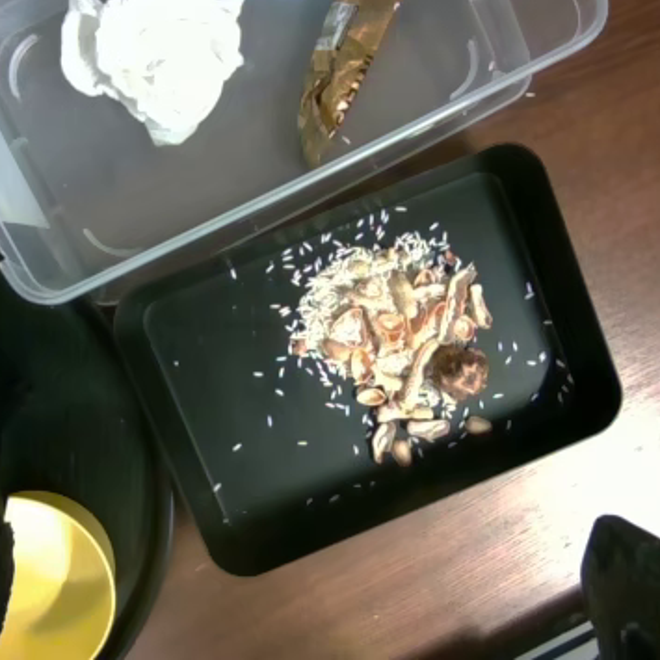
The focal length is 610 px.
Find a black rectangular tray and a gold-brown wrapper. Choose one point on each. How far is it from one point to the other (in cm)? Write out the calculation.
Black rectangular tray: pixel (281, 480), depth ≈ 39.8 cm
Gold-brown wrapper: pixel (356, 25), depth ≈ 35.3 cm
Difference in the image plane ≈ 28.2 cm
Depth difference = 39.8 - 35.3 = 4.5 cm
Straight-line distance = sqrt(difference in the image plane^2 + depth difference^2) = sqrt(28.2^2 + 4.5^2) = 28.6 cm
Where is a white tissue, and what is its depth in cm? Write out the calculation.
Position in the image: (153, 39)
Edges: (62, 67), (237, 67)
Size in pixels = 237 - 62 = 175 px
Actual size ≈ 9.6 cm
Distance = focal length * actual size / size in pixels = 610 * 9.6 / 175 = 33.5 cm
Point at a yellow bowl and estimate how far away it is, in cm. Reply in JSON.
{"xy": [58, 625], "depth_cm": 38.3}
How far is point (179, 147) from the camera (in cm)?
37.9
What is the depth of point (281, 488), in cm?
39.8
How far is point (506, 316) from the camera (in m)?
0.397
